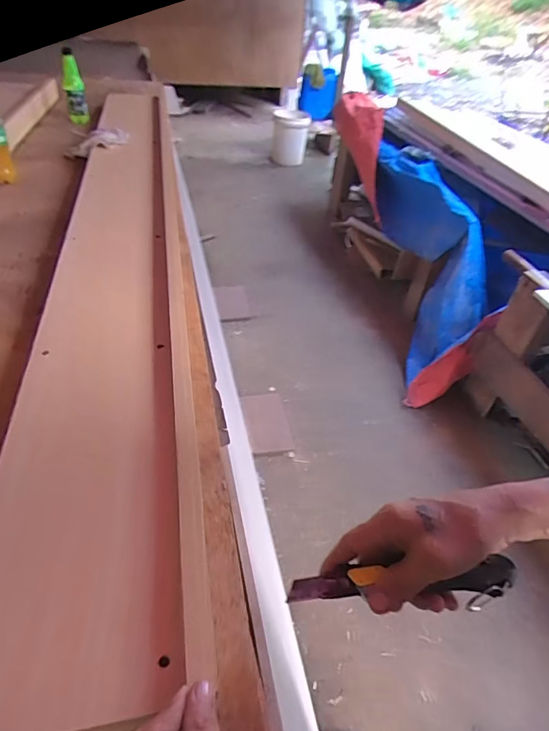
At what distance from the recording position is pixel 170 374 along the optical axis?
0.557 metres

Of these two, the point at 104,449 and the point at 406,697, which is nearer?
the point at 104,449

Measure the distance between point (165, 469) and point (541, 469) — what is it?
1605mm

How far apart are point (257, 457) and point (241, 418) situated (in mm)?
167

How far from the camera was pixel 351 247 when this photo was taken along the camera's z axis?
270.6 centimetres

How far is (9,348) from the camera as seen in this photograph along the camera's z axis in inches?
25.54

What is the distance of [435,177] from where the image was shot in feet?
6.765

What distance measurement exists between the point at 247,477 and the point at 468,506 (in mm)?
1208

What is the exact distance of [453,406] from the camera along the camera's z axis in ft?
5.934

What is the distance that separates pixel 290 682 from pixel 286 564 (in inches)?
11.34

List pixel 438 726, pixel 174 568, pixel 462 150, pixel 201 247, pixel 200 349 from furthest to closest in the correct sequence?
pixel 201 247, pixel 462 150, pixel 438 726, pixel 200 349, pixel 174 568

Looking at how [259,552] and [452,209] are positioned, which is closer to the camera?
[259,552]

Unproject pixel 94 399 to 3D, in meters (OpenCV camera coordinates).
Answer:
(-0.226, 0.043, 0.565)

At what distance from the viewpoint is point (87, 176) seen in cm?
104.7

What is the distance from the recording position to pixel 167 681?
330mm

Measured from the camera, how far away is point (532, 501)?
336 millimetres

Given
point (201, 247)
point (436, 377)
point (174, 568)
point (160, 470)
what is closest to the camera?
point (174, 568)

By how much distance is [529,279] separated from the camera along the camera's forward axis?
146.5cm

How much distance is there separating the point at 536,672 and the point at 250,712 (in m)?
1.174

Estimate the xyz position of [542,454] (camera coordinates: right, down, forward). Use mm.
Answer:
(988, 328, 1651)

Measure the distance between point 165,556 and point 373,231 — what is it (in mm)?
2706

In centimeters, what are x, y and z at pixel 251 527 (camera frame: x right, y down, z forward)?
(-7.0, 49.0, 135.7)

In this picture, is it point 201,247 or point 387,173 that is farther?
point 201,247
